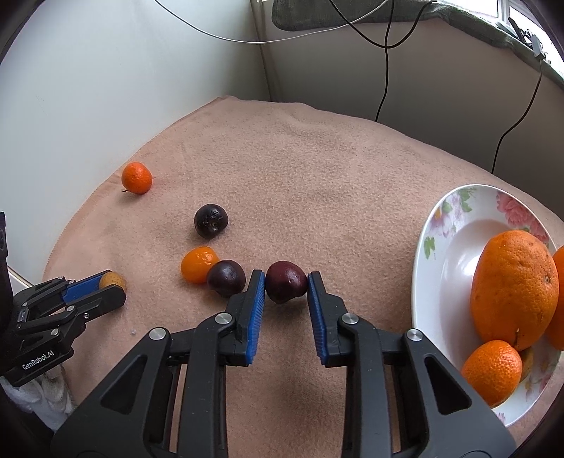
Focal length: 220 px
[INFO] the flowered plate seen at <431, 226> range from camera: 10.7 centimeters
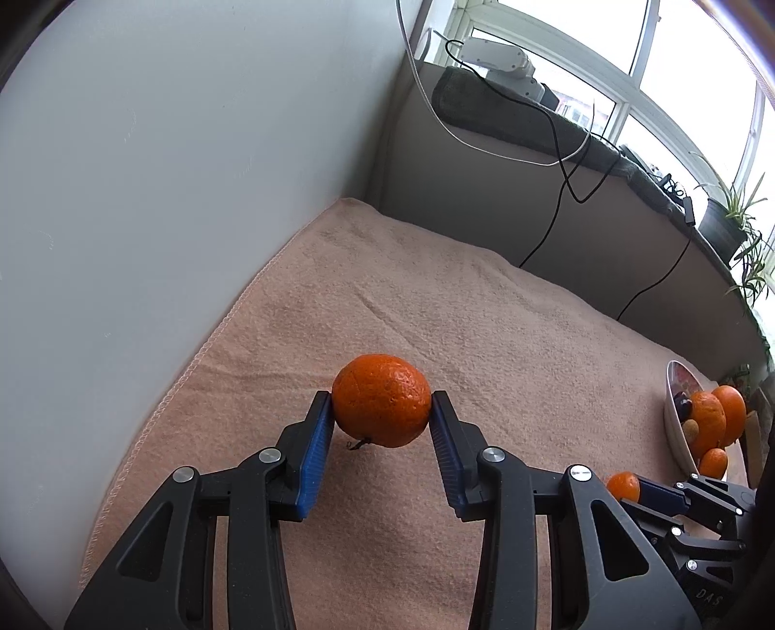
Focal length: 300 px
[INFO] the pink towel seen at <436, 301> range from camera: 21.9 centimeters
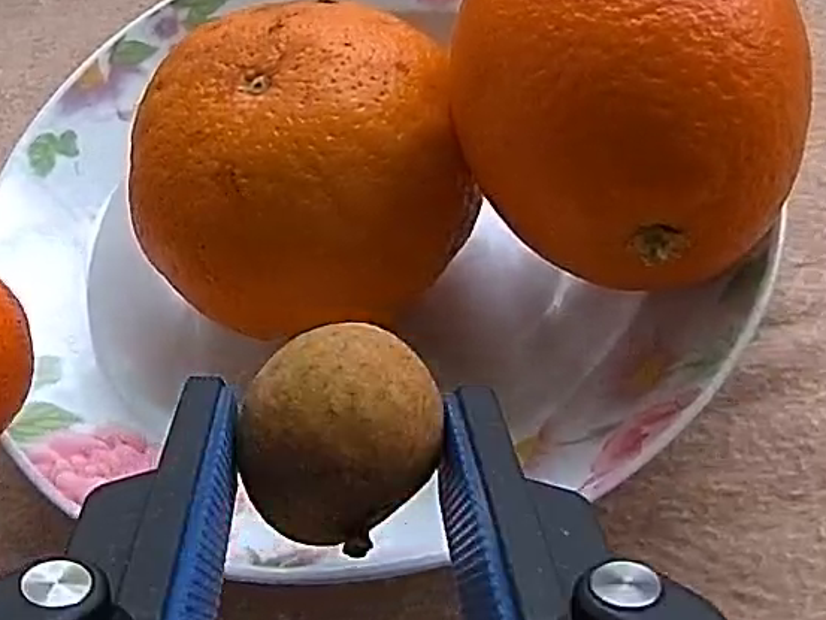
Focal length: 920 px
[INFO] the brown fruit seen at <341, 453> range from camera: 10.7 centimeters
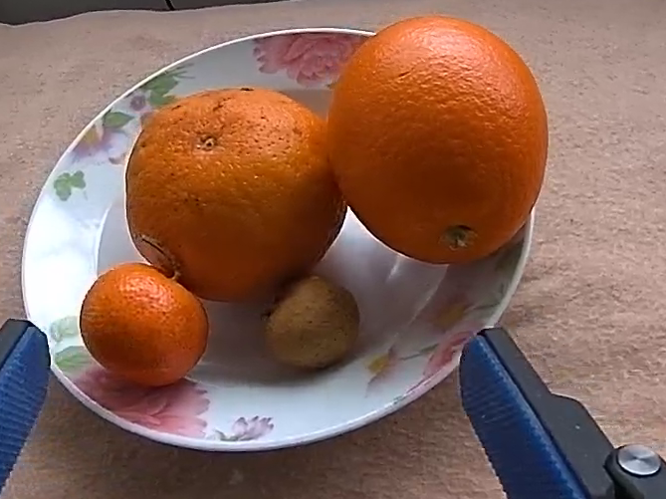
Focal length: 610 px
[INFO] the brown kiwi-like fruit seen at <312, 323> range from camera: 16.7 centimeters
